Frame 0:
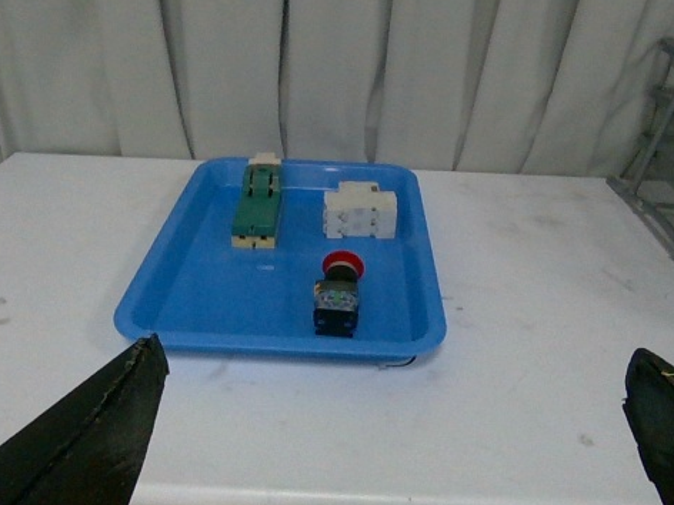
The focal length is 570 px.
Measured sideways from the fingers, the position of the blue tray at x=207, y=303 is 12 cm left.
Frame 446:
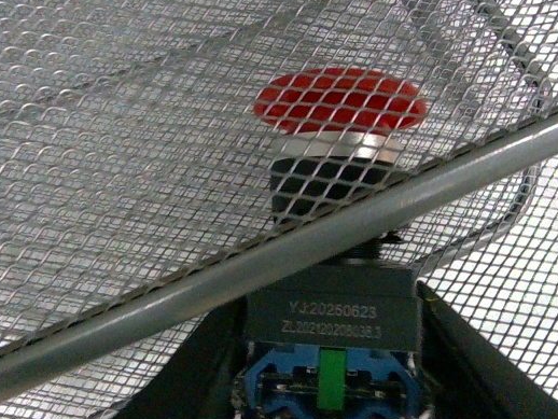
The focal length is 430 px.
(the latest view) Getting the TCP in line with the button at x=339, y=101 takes 0 cm right and 4 cm up.
